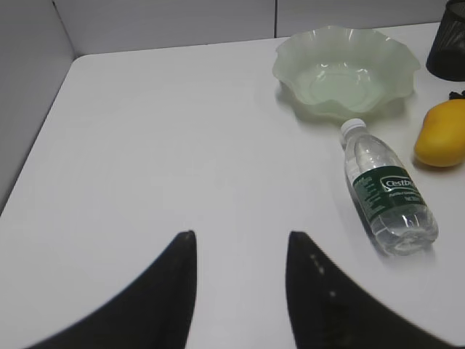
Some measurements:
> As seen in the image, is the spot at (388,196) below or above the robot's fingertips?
Above
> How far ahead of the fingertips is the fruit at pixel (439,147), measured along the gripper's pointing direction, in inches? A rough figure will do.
12
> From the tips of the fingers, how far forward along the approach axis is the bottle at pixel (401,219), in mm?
199
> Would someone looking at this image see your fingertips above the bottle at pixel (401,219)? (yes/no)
No
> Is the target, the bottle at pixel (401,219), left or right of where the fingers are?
right
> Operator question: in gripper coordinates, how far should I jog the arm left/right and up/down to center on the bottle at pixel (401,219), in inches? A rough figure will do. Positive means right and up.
[6, -4]
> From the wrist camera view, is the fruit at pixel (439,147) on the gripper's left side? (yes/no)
No
